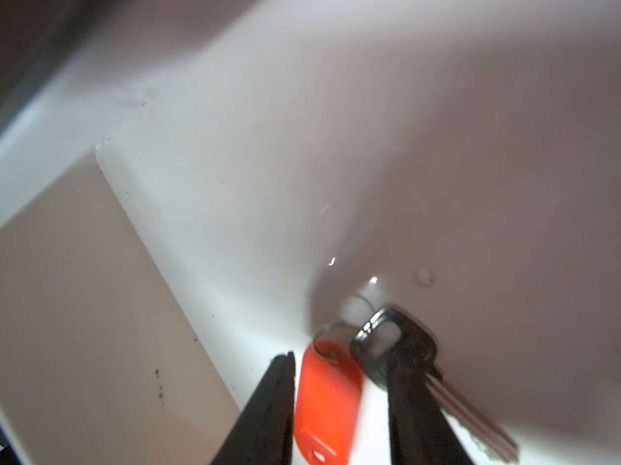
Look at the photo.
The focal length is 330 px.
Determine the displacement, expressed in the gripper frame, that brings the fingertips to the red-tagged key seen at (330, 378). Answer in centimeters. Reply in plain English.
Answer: Reaching the red-tagged key seen at (330, 378) means the fingers travel 0.2 cm to the left, 0.9 cm down and 0.5 cm forward.
